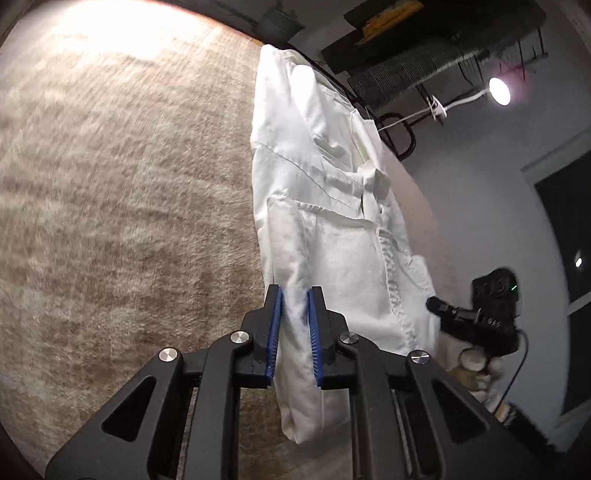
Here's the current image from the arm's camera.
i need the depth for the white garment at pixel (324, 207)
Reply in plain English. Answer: It's roughly 19.4 cm from the lens.
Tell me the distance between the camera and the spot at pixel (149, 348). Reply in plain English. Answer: Close to 8.1 cm.
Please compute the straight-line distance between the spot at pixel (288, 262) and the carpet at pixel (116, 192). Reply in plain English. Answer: It's about 10.6 cm.
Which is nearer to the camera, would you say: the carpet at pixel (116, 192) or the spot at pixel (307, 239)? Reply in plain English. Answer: It looks like the carpet at pixel (116, 192) is nearer.
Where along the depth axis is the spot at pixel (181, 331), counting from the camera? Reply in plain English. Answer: Depth: 9.6 cm.
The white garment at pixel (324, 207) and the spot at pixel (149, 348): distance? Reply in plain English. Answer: About 16.4 cm apart.
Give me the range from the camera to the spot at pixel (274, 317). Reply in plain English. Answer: It's roughly 9.7 cm from the lens.
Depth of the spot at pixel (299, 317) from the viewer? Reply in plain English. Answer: 12.1 cm.
